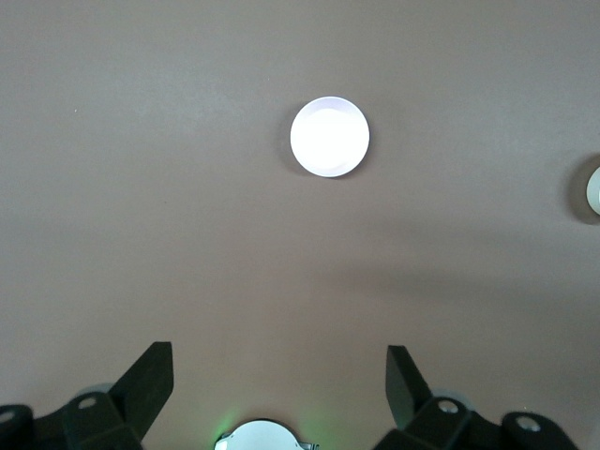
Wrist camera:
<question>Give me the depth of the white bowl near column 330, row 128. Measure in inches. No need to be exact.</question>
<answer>23 in.</answer>
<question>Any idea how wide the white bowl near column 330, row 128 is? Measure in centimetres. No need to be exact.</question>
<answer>12 cm.</answer>
